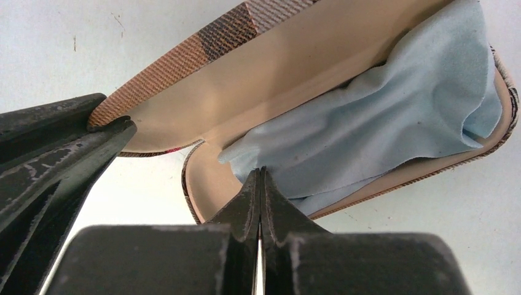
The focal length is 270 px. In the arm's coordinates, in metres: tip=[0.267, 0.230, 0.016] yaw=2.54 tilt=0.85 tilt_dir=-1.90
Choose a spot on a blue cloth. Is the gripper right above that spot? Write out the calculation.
Blue cloth: at (381, 117)
Spot straight below the gripper: (264, 174)
Error right in the picture ≈ 0.062 m
Error up in the picture ≈ 0.034 m
Picture right, in the arm's axes = (cos(yaw), sin(yaw)) = (cos(2.54), sin(2.54)) = (-0.824, 0.566)
Picture up, in the arm's axes = (-sin(yaw), cos(yaw)) = (-0.566, -0.824)
Move = error right · picture right + error up · picture up = 0.062 · (-0.824, 0.566) + 0.034 · (-0.566, -0.824) = (-0.070, 0.007) m
New position = tip + move = (0.267, 0.230) + (-0.070, 0.007) = (0.197, 0.237) m
Distance to move = √((-0.070)² + 0.007²) = 0.070 m
Lined up (within 0.02 m)? 0.070 ≥ 0.02, so no
